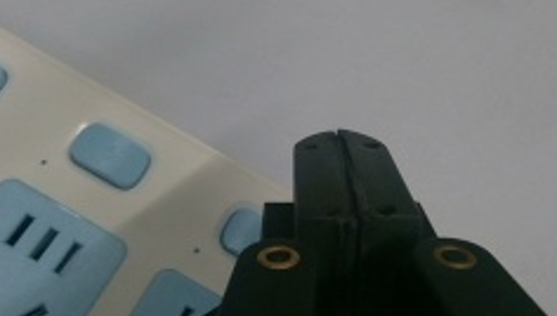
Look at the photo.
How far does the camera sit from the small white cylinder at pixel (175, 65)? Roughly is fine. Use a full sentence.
No small white cylinder in view, so I can't say.
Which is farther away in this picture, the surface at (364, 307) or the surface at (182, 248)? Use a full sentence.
In terms of distance to the camera, between the surface at (364, 307) and the surface at (182, 248) the larger belongs to the surface at (182, 248).
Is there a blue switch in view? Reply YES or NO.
YES.
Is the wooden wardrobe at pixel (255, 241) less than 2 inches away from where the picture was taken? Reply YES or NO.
I'd need a view that shows the wooden wardrobe, and this one doesn't.
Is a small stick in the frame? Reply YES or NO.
NO.
